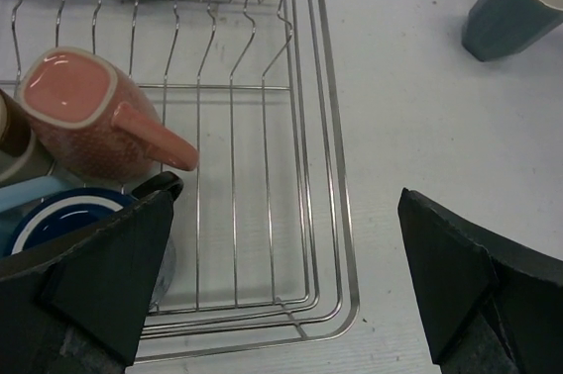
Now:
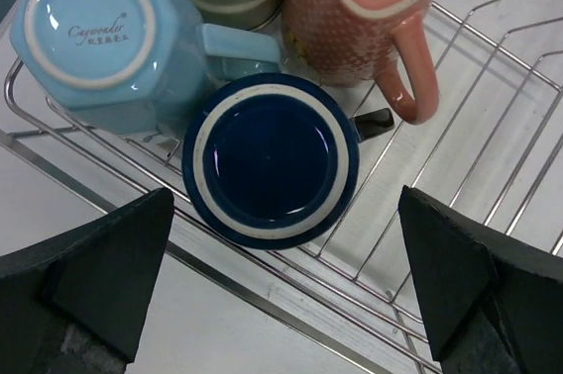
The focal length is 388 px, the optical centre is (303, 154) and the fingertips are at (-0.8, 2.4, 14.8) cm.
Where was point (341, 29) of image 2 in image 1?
[83, 142]
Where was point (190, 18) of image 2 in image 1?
out of view
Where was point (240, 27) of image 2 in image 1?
[15, 182]
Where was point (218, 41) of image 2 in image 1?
out of view
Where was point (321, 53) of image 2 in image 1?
[96, 166]
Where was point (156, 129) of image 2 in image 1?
out of view
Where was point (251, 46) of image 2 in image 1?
[27, 190]
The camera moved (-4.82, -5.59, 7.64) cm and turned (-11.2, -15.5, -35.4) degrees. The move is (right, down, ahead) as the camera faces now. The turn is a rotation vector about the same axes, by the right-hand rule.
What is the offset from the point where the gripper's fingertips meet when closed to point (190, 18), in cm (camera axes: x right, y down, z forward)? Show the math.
In image 1: out of view, so can't triangulate
Depth by eye ≈ 16.1 cm
Right of the camera = (x - centre x) × depth / focal length = (190 - 303) × 16.1 / 388 = -4.7 cm
Down from the camera = (y - centre y) × depth / focal length = (18 - 154) × 16.1 / 388 = -5.6 cm
Offset = (right, down, depth) - fingertips = (-4.7, -5.6, 16.1) - (-0.8, 2.4, 14.8) = (-3.9, -8.0, 1.3) cm
If I closed now, would that point be between the fingertips? no
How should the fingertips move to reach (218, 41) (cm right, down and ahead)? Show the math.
In image 1: out of view, so can't triangulate
Depth by eye ≈ 17.5 cm
Right of the camera = (x - centre x) × depth / focal length = (218 - 303) × 17.5 / 388 = -3.8 cm
Down from the camera = (y - centre y) × depth / focal length = (41 - 154) × 17.5 / 388 = -5.1 cm
Offset = (right, down, depth) - fingertips = (-3.8, -5.1, 17.5) - (-0.8, 2.4, 14.8) = (-3.0, -7.5, 2.7) cm
If I closed now, would that point be between the fingertips? no
